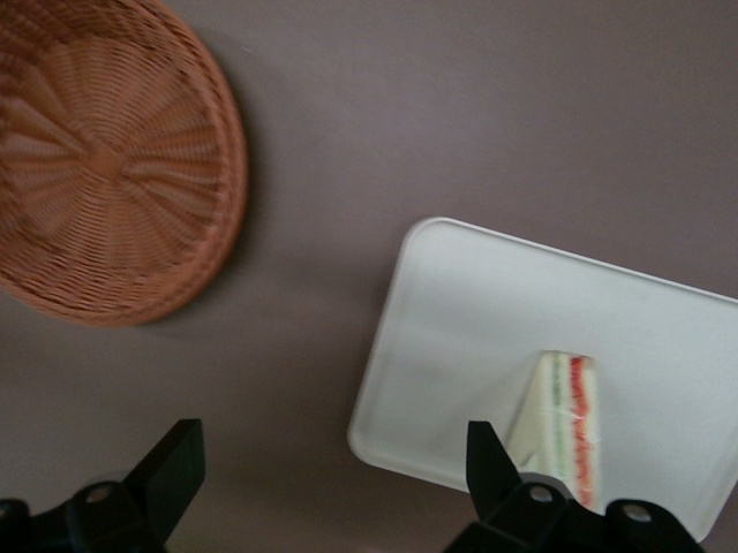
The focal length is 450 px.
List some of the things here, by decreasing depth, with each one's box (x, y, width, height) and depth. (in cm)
- white tray: [349, 219, 389, 321]; 42.8 cm
- brown wicker basket: [0, 0, 247, 326]; 40.9 cm

